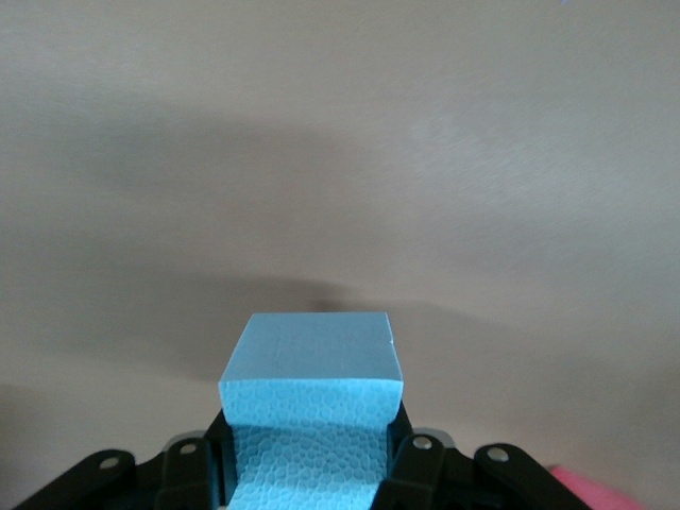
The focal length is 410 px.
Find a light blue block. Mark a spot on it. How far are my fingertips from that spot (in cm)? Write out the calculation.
Where the fingertips would meet: at (315, 406), depth ~ 16.4 cm
Light blue block: at (312, 385), depth ~ 12.5 cm
Forward = object depth - fingertip depth = 12.5 - 16.4 = -3.9 cm
Right of the fingertips ~ 0.2 cm
Down from the fingertips ~ -2.1 cm
Distance = sqrt(forward**2 + right**2 + down**2) = sqrt((-3.9)**2 + 0.2**2 + (-2.1)**2) = 4.4 cm
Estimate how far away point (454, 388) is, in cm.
23.6
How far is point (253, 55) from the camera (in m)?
0.19
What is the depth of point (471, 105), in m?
0.20
